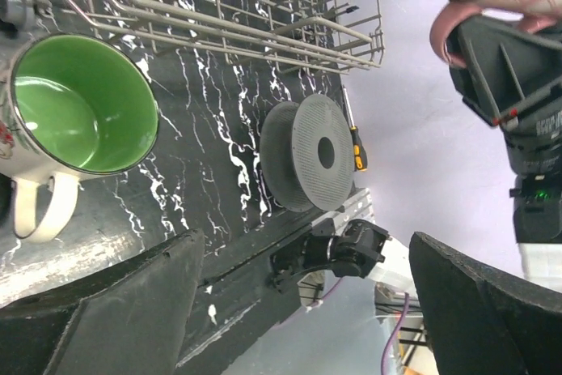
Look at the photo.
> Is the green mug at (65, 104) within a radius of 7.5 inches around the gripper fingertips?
no
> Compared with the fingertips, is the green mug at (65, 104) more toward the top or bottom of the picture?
top
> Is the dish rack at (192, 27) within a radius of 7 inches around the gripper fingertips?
no
